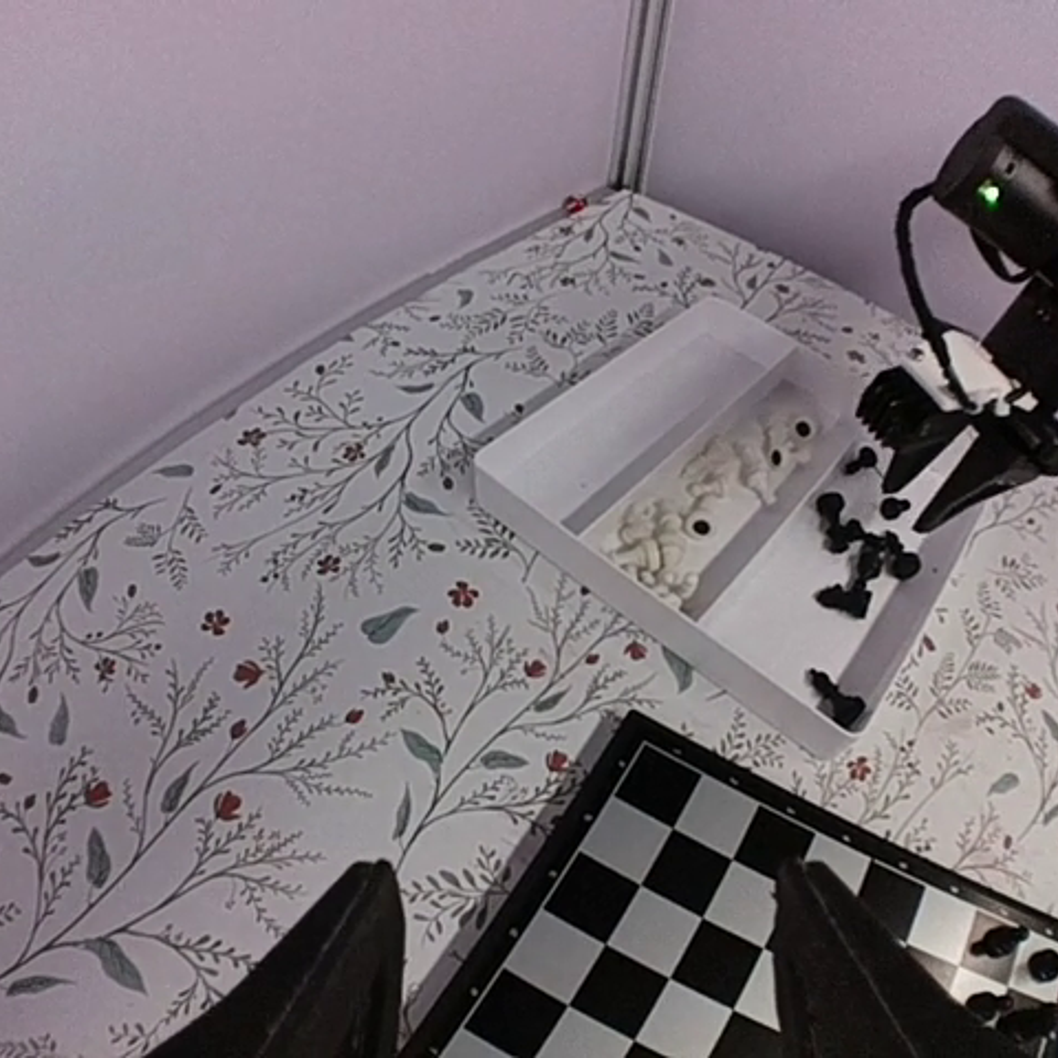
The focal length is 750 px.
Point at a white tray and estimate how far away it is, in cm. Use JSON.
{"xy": [605, 446], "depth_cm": 49.5}
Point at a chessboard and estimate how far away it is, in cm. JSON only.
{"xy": [624, 948], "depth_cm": 28.4}
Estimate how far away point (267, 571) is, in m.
0.407
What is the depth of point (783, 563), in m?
0.448
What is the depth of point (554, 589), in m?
0.421
